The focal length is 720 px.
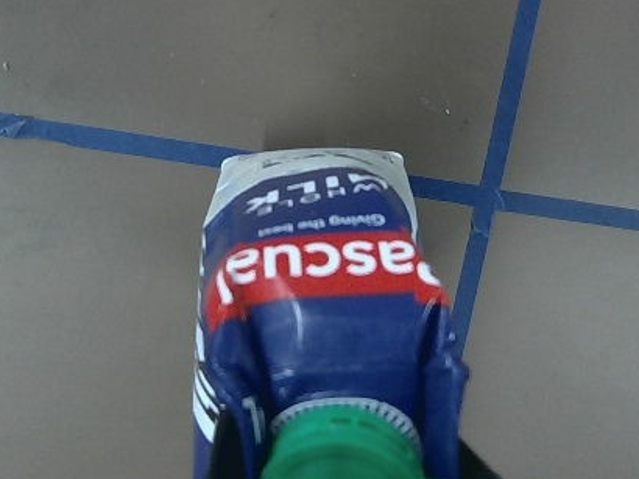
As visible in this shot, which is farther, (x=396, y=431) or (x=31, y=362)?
(x=31, y=362)

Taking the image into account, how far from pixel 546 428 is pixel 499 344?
2.11 inches

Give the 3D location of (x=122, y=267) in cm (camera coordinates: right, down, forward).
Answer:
(-9.2, 1.3, 33.4)

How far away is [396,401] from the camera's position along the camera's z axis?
0.143 meters

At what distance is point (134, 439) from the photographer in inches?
14.10

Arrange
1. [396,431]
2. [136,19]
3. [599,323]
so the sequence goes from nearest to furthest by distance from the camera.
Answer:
1. [396,431]
2. [136,19]
3. [599,323]

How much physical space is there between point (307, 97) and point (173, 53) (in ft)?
0.205

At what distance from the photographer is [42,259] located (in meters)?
0.329

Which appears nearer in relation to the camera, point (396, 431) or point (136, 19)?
point (396, 431)

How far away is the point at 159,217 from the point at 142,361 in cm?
7.1

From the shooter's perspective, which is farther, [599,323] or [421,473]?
[599,323]

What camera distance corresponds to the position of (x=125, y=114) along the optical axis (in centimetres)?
31.6

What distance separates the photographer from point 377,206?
169 mm

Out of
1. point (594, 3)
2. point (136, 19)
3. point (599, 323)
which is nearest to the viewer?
point (136, 19)

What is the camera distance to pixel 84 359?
0.344 meters

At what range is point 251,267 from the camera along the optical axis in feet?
0.507

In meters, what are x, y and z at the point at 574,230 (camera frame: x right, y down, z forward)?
(0.121, -0.005, 0.354)

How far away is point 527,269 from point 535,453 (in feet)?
0.324

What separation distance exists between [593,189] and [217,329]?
254 mm

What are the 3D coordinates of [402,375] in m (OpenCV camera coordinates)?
(0.016, 0.026, 0.144)

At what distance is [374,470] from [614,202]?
0.863 ft

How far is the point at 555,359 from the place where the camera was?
37.1 cm

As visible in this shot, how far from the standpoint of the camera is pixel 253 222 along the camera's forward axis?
170mm
